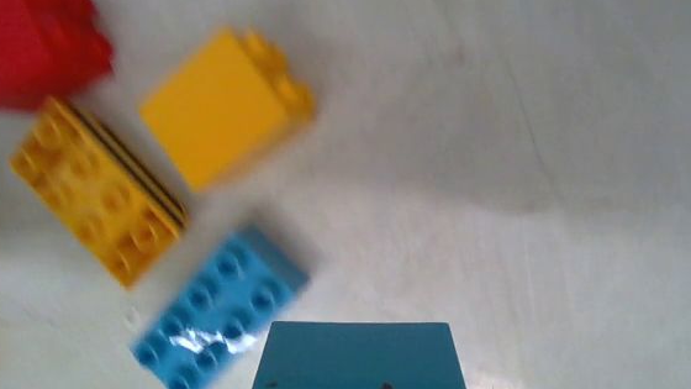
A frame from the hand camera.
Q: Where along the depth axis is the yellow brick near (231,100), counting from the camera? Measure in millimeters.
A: 140 mm
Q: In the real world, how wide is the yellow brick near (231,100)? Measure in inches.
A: 1.3 in
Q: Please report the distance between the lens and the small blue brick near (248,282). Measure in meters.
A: 0.165 m
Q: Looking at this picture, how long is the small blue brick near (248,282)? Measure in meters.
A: 0.065 m
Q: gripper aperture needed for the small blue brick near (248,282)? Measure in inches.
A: 1.1 in
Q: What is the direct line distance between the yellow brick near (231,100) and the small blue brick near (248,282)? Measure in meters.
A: 0.060 m
